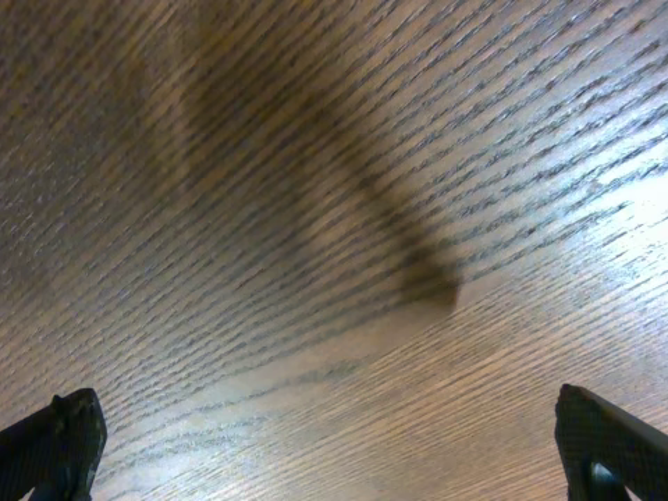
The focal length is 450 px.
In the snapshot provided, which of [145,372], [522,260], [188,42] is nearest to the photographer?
[188,42]

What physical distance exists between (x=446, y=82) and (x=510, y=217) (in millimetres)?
35

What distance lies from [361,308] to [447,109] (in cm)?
5.3

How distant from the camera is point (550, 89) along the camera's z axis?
9.0 cm

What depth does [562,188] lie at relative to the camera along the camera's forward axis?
10.1cm

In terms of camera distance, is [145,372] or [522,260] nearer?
[522,260]

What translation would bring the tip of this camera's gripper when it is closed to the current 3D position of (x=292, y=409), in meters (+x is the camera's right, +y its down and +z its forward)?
(-0.009, 0.014, 0.043)

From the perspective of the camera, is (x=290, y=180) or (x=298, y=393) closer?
(x=290, y=180)

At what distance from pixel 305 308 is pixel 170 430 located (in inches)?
2.69

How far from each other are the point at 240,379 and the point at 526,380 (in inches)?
3.26

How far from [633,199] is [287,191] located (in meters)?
0.078

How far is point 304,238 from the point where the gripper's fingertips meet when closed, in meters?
0.040

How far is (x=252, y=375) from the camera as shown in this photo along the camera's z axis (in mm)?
131

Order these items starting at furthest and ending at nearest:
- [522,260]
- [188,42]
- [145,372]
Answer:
[145,372] > [522,260] > [188,42]

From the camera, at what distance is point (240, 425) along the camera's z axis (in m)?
0.142

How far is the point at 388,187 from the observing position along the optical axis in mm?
101

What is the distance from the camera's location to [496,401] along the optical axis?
5.32 inches

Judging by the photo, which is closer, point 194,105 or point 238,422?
point 194,105

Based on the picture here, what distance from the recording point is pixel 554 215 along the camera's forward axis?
0.342ft

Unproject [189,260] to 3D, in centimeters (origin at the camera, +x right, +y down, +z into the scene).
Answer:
(-3.6, 0.3, 11.2)

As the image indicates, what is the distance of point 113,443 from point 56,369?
0.035 metres

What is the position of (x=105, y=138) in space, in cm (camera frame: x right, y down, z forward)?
(-5.0, -2.4, 9.6)

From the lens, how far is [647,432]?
0.073 meters

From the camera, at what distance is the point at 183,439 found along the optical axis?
0.147 m

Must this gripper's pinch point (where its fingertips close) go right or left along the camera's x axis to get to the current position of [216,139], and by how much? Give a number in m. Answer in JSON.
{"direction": "left", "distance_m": 0.022}

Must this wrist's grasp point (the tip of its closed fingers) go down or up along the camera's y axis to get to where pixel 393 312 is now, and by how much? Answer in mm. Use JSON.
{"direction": "up", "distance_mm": 18}

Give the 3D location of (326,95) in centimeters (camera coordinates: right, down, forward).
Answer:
(-0.2, -3.1, 9.1)
